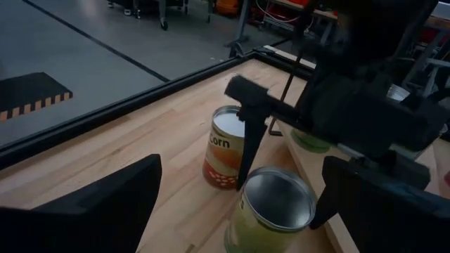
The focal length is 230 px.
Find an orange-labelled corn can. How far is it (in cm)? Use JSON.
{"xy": [228, 148], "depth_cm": 27.8}
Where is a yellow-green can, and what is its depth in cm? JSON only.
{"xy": [275, 211], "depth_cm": 19.2}
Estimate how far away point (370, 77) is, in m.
0.176
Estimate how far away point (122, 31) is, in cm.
312.8
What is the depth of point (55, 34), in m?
2.654
